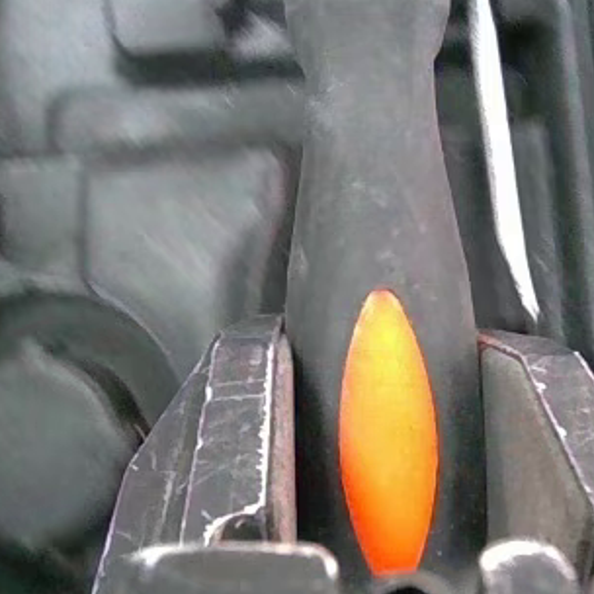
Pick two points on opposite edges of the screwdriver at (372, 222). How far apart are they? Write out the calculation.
Actual size ≈ 1.9 cm
Edges: (296, 227), (454, 217)
Apparent size = √((454 - 296)² + (227 - 217)²) = 158 px
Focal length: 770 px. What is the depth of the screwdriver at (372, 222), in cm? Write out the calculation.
Depth = focal length · actual size / apparent size = 770 · 1.9 / 158 = 9.3 cm
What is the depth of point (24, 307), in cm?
13.2
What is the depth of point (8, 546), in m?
0.124
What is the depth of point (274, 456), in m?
0.066
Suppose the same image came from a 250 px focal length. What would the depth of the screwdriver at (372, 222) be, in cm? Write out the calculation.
Depth = focal length · actual size / apparent size = 250 · 1.9 / 158 = 3.0 cm
